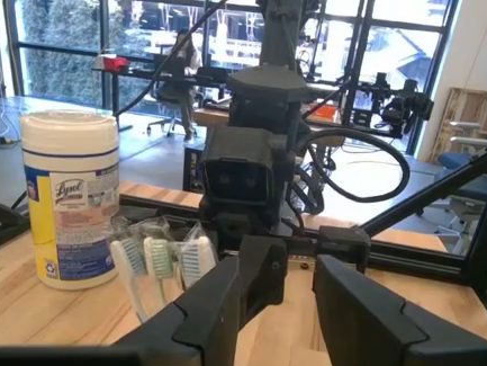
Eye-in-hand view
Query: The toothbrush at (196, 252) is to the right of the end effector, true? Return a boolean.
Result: False
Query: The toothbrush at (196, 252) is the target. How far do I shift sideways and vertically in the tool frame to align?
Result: It's 0.040 metres left and 0.040 metres down.
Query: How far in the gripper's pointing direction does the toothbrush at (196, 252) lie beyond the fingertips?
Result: 0.089 metres or so.
